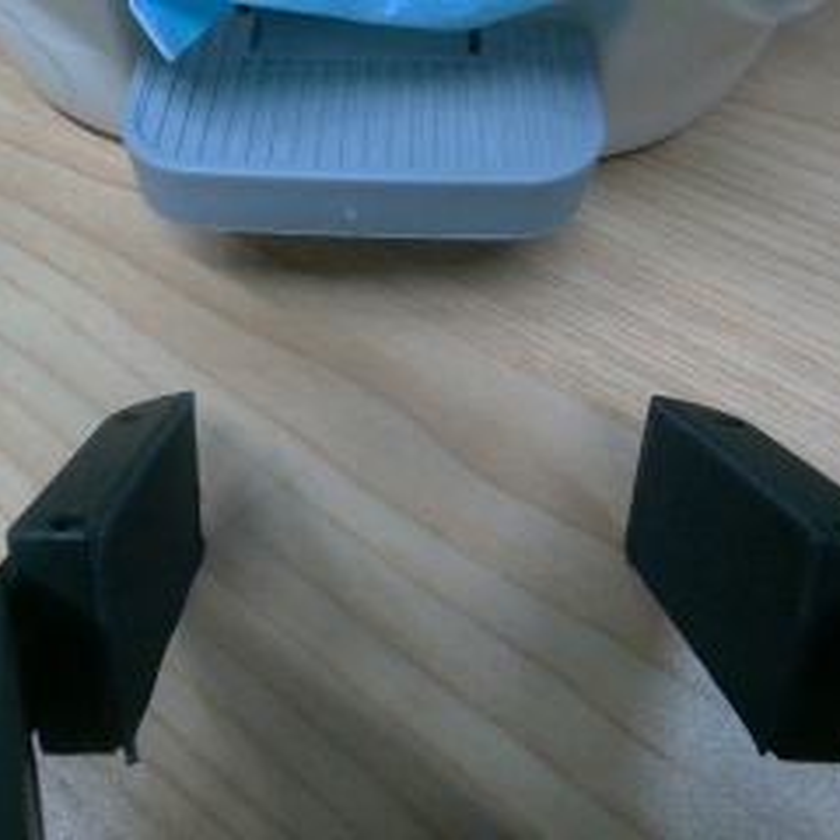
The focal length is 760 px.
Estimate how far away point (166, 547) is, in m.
0.081
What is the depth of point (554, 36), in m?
0.115
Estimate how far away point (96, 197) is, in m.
0.141
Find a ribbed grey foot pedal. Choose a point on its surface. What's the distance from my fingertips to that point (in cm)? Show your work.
Where the fingertips would meet: at (402, 464), depth ≈ 11.2 cm
Ribbed grey foot pedal: at (320, 127), depth ≈ 10.6 cm
Forward = object depth - fingertip depth = 10.6 - 11.2 = -0.6 cm
Right of the fingertips ≈ -1.2 cm
Down from the fingertips ≈ -4.7 cm
Straight-line distance = √(forward² + right² + down²) = √((-0.6)² + (-1.2)² + (-4.7)²) = 4.9 cm
